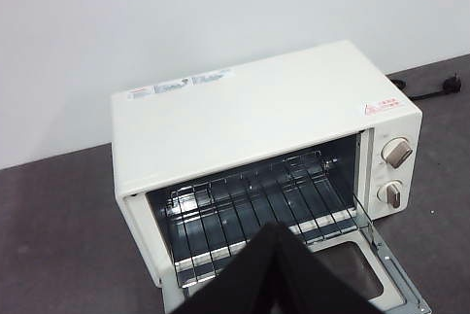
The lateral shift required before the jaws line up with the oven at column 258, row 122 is two centimetres to the left.
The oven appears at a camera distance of fifty-three centimetres.
